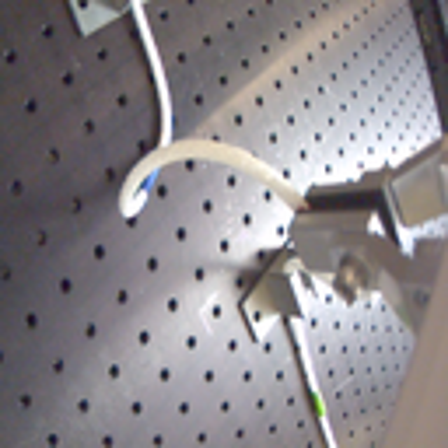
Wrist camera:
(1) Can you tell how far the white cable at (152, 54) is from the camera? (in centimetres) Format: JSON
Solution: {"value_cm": 22.0}
